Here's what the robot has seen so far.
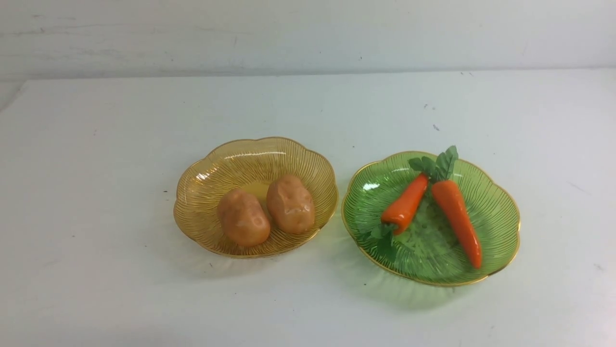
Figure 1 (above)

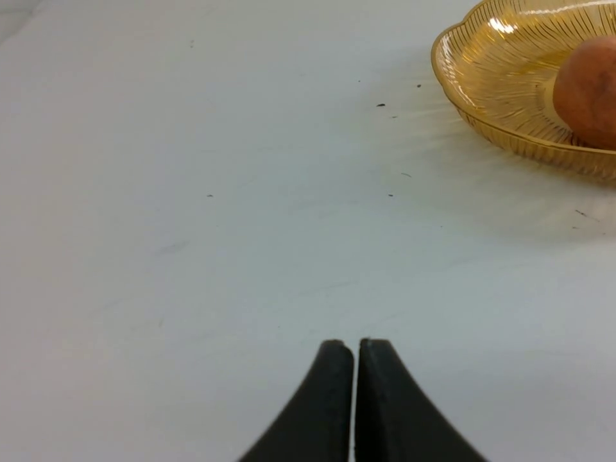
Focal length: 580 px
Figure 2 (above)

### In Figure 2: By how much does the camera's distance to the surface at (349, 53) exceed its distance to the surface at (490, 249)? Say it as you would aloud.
Twenty centimetres.

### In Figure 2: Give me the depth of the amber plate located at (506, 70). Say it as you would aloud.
Forty-two centimetres.

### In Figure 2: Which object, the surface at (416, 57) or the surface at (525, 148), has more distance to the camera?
The surface at (416, 57).

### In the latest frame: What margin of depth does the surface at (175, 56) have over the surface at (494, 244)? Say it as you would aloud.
Twenty-five centimetres.

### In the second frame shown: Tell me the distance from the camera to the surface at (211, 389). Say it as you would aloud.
Twenty-six centimetres.

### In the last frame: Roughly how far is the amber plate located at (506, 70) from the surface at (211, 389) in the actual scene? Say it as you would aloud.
Thirty-one centimetres.

